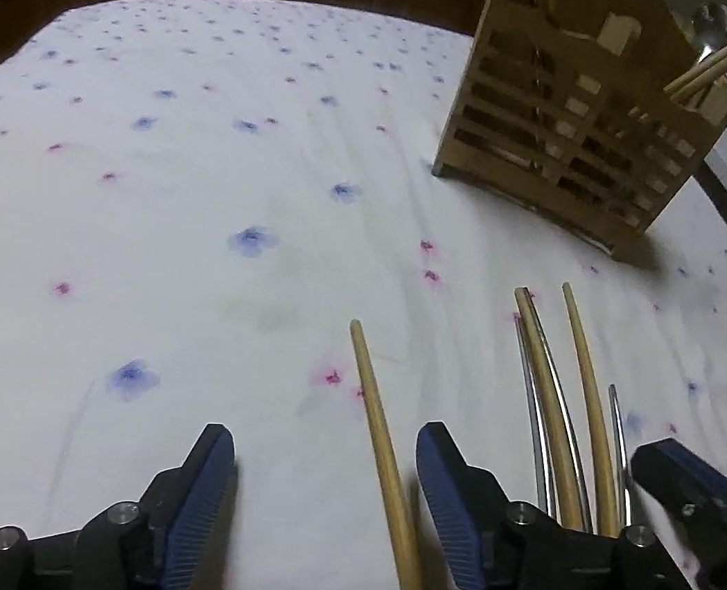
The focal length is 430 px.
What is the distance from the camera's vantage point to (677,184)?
0.195 m

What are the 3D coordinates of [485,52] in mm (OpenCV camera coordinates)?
(63, -122, 184)

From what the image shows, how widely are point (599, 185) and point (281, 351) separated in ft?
0.655

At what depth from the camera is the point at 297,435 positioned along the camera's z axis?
0.137 m

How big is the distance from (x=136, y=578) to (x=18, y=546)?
0.092 feet

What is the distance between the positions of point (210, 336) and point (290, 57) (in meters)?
0.263

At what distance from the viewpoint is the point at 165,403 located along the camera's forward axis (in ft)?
0.428

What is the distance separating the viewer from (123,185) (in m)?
0.184

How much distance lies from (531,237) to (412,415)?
0.139 metres

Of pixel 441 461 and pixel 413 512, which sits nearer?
pixel 441 461

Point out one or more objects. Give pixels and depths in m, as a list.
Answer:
- slatted wooden utensil holder [578,125]: 0.196 m
- white tablecloth [79,257]: 0.154 m
- lone pale wooden chopstick [387,478]: 0.134 m

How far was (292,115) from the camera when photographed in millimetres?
250

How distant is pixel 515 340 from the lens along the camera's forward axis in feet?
0.607

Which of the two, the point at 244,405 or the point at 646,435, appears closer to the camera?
the point at 244,405

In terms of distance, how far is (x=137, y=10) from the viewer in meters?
0.344

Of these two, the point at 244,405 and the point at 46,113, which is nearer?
the point at 244,405

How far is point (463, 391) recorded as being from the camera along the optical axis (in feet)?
0.534

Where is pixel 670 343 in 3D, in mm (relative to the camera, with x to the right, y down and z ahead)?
(194, 26, 216)
